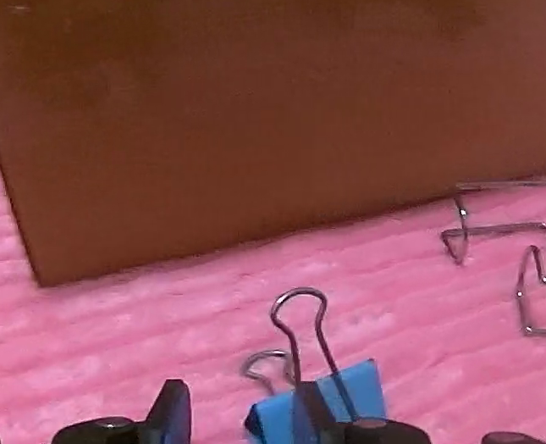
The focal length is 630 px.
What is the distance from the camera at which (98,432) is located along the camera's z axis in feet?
0.336

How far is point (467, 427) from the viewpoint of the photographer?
184 mm

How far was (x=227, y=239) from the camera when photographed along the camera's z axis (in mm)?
258

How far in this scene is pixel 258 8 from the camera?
203 mm

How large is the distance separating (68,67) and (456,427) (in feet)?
0.553

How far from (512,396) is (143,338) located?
12.9 centimetres

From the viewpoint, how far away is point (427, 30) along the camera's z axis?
9.03 inches

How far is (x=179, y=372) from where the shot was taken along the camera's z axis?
0.677ft

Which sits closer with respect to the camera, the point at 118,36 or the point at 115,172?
the point at 118,36

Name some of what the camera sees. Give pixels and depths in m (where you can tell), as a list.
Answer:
- open cardboard box (319, 67): 0.224 m
- bent wire holder (532, 258)
- blue binder clip (360, 391)

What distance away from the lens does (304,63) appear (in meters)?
0.221

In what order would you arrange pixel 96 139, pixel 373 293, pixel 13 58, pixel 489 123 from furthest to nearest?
pixel 489 123, pixel 373 293, pixel 96 139, pixel 13 58

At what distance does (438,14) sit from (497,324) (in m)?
0.118

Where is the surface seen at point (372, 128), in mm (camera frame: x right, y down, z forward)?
(40, -37, 249)

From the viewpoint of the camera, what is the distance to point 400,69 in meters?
0.236

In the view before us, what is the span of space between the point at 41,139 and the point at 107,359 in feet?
0.261

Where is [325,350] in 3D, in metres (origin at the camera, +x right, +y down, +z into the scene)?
(0.018, 0.044, 0.213)
